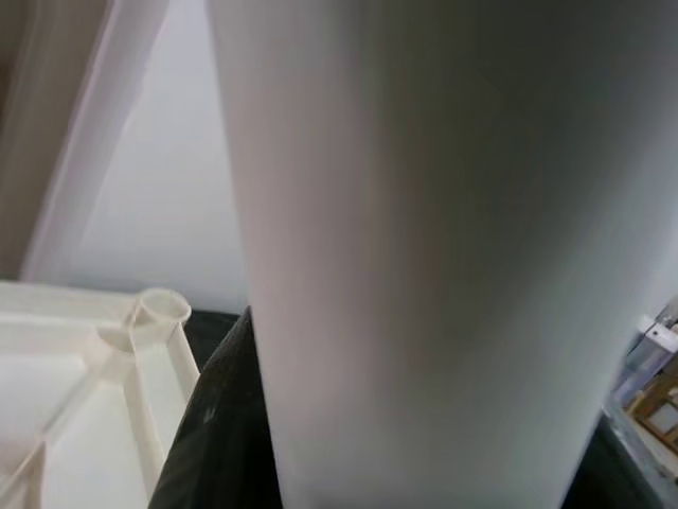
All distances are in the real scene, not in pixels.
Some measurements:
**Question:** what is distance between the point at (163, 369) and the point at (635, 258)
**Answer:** 412 millimetres

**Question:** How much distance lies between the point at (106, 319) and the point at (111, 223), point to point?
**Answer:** 97 millimetres

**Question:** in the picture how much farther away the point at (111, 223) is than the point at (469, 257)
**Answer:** 389 millimetres

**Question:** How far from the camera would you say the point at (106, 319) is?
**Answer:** 417 millimetres

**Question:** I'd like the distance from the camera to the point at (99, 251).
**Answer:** 447 millimetres

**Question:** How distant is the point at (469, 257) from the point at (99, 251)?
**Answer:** 479 millimetres

